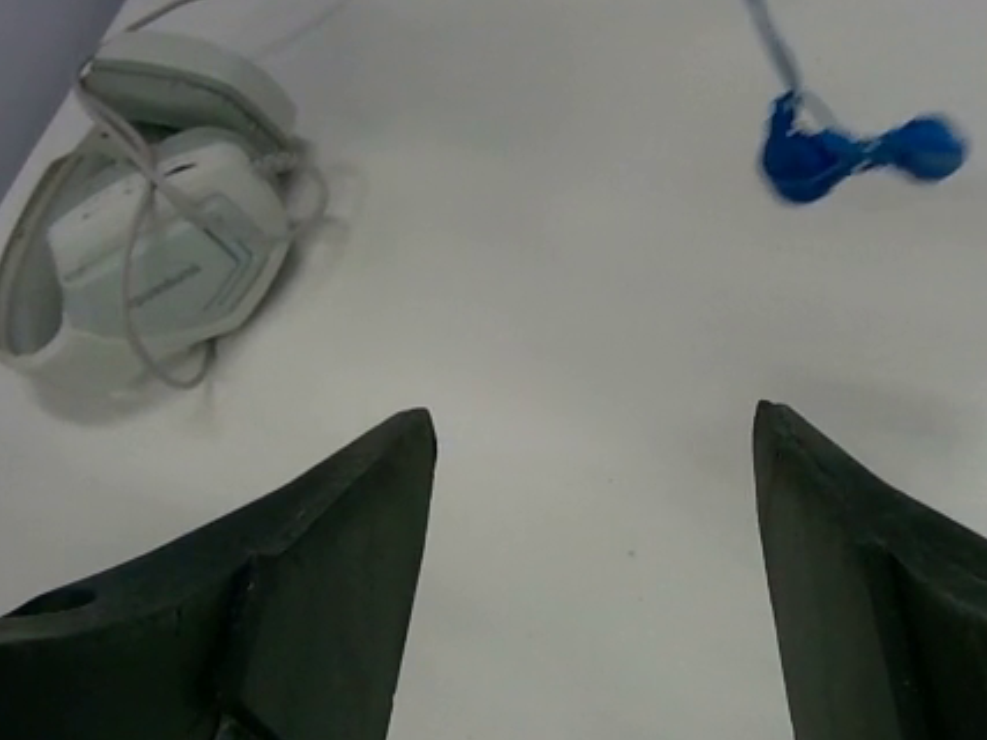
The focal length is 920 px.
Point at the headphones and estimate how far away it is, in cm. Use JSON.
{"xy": [149, 241], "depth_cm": 40.1}
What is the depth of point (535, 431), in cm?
37.4
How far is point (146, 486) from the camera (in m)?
0.452
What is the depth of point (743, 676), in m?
0.301
